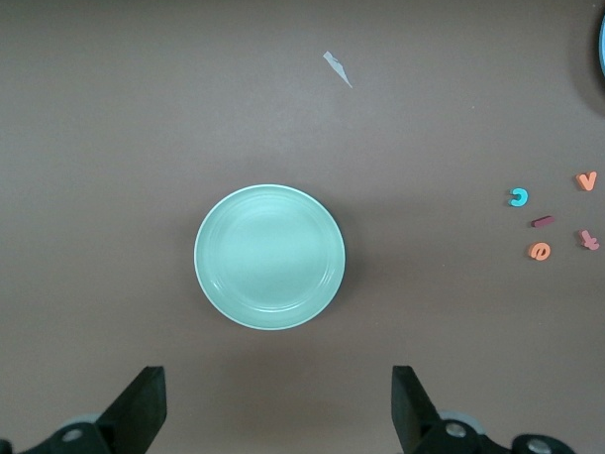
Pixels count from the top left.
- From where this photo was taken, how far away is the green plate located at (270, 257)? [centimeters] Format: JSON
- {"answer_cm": 52.3}
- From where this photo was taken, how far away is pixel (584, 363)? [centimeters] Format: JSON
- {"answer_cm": 55.9}
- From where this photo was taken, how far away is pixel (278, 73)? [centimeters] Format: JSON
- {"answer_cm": 48.8}
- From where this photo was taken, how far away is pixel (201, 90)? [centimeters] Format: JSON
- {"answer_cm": 49.1}
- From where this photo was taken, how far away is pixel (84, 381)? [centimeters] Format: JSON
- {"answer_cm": 56.1}
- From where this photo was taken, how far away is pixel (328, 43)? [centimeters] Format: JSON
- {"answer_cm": 48.2}
